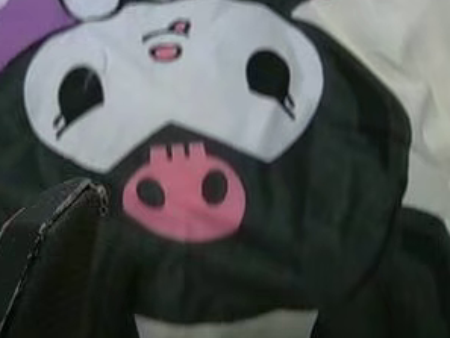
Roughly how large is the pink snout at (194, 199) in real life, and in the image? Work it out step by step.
Real span ≈ 3.5 cm
Edge pixels: (146, 165), (236, 230)
Span in pixels = √((236 − 146)² + (230 − 165)²) = 111 px
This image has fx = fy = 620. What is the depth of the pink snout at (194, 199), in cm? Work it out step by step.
Depth = focal length × real span ÷ span in pixels = 620 × 3.5 ÷ 111 = 19.5 cm
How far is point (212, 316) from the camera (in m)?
0.19
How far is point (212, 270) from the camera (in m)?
0.19
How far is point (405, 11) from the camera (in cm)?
24.0
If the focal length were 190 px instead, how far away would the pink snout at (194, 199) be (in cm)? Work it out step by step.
Depth = focal length × real span ÷ span in pixels = 190 × 3.5 ÷ 111 = 6.0 cm
